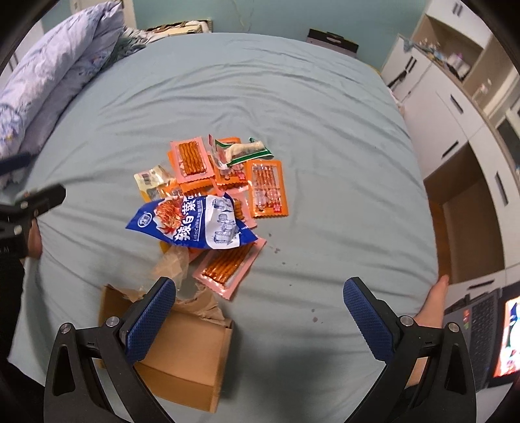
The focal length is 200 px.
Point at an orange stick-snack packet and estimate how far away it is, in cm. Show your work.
Location: (268, 200)
Endpoints: (248, 189), (284, 186)
Span in the image = √((284 − 248)² + (189 − 186)²) = 36 px
Real span ≈ 6.6 cm
Depth = focal length × real span / span in the image = 200 × 6.6 / 36 = 36.7 cm
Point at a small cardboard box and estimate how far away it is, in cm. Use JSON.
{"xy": [183, 366], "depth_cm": 23.8}
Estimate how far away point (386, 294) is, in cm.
31.8
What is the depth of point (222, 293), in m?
0.29
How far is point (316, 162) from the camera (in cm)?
40.3
